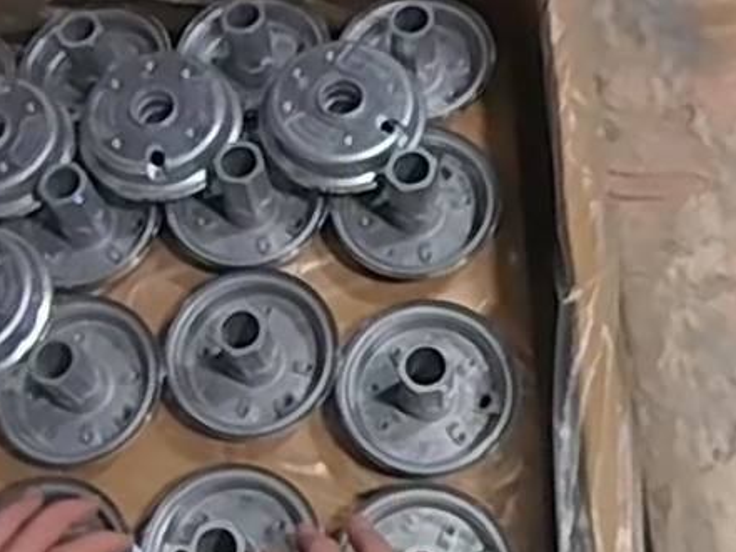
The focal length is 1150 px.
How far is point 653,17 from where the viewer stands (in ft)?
2.222

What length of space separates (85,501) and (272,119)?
0.230 m

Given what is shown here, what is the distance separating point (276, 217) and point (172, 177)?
6.6 centimetres

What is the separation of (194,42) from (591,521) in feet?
1.259

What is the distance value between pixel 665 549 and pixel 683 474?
37 millimetres

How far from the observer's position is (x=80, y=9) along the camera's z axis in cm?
70.6

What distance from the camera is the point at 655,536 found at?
537mm

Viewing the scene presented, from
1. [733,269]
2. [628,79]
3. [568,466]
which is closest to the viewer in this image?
[568,466]

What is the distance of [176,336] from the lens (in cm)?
62.5

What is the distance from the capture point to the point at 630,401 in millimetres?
564

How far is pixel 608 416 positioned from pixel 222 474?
0.199 m

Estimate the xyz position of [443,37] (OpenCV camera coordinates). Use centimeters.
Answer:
(4.5, -14.5, 69.9)

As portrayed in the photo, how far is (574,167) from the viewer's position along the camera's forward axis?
1.916ft

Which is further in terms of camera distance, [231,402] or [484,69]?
[484,69]

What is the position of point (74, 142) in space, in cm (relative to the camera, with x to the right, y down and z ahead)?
(-16.9, -7.7, 65.6)

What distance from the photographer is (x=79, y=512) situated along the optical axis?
557 millimetres

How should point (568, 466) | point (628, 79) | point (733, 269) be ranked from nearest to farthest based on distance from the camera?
point (568, 466) < point (733, 269) < point (628, 79)

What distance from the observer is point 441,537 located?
1.945 ft

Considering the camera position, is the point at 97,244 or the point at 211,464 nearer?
the point at 211,464

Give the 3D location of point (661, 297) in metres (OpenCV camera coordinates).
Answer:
(0.149, 0.011, 0.592)

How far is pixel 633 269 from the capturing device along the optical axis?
60.0cm

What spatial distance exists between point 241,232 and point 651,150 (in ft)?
0.776
